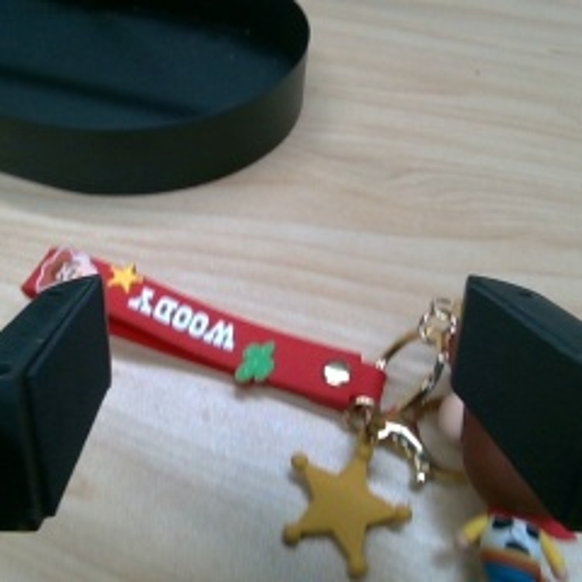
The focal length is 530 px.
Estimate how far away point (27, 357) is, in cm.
7.0
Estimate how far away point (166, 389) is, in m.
0.148
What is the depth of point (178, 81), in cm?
25.2
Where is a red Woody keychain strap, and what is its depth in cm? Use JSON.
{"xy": [158, 318], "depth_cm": 15.3}
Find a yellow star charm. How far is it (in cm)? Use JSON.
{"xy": [345, 510], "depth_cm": 12.5}
